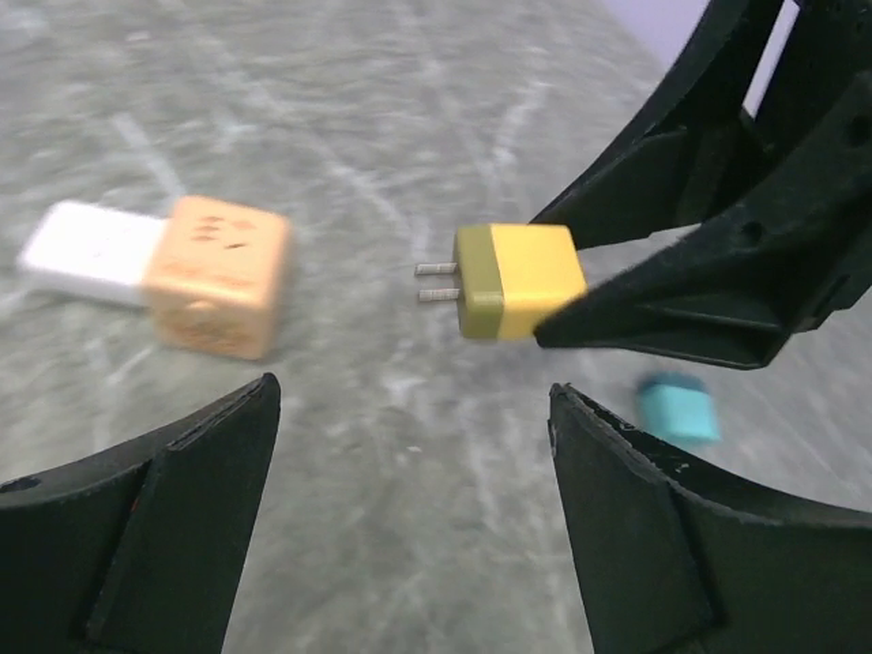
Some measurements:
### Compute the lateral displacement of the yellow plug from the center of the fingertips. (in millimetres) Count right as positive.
35

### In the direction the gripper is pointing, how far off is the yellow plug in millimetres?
53

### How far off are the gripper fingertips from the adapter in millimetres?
136

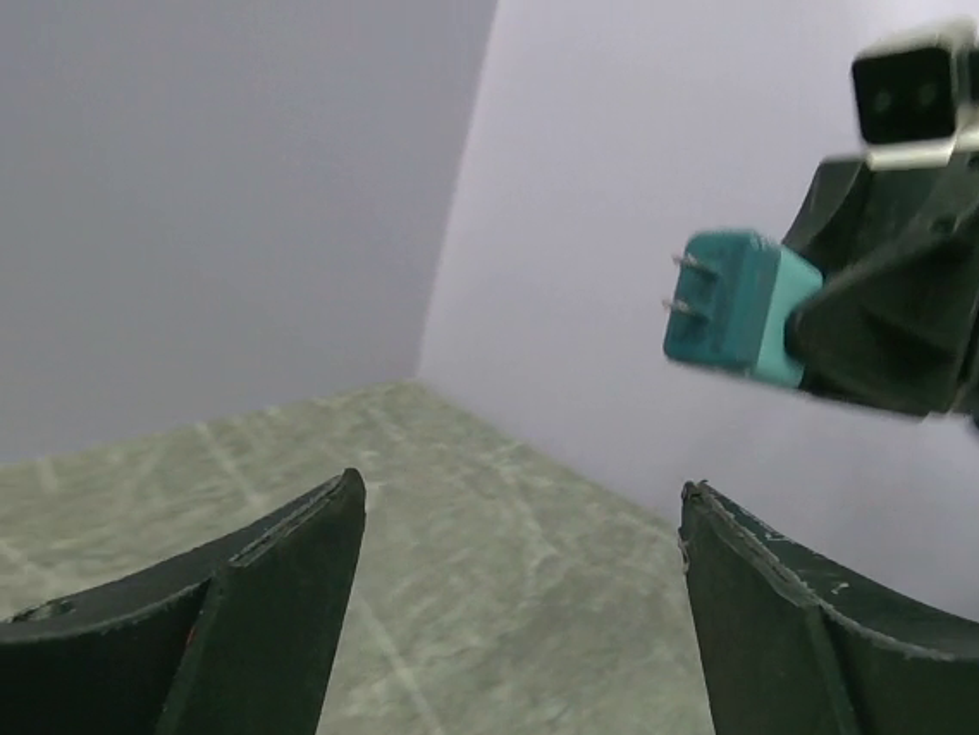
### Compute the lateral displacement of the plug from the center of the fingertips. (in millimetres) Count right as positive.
60

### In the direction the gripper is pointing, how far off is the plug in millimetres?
66

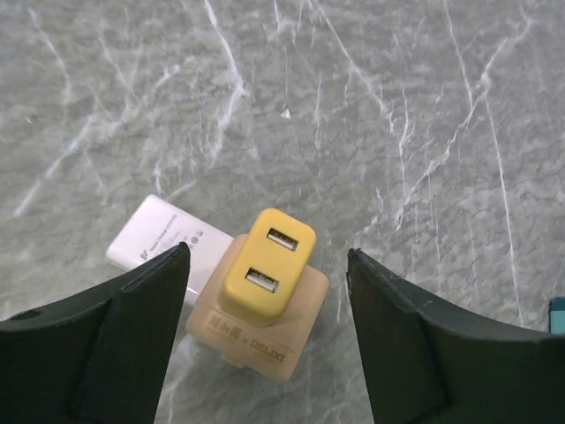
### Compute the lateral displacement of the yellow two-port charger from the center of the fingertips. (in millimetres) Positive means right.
1

